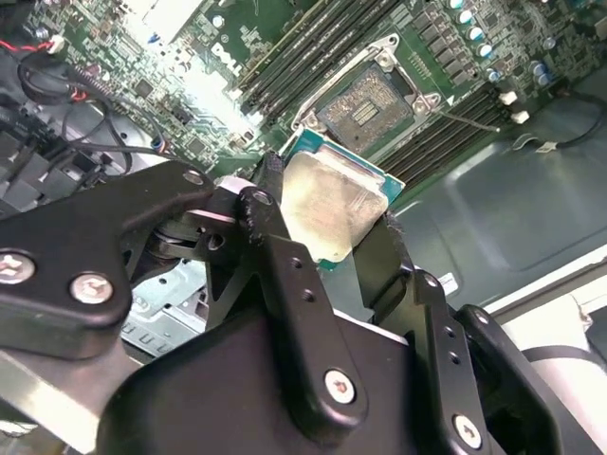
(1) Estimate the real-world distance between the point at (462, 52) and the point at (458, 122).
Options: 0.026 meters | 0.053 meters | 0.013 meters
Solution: 0.053 meters
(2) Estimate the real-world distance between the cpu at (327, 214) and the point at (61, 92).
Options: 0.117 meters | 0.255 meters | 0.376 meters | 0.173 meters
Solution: 0.255 meters
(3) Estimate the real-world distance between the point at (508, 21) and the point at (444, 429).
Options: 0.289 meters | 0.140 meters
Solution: 0.289 meters
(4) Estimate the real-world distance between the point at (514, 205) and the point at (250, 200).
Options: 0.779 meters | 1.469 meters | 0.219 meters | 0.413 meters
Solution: 0.219 meters
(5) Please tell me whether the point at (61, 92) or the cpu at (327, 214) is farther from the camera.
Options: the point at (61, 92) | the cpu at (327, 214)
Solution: the point at (61, 92)
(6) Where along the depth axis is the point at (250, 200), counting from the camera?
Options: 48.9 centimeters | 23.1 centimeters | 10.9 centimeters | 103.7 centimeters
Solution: 10.9 centimeters
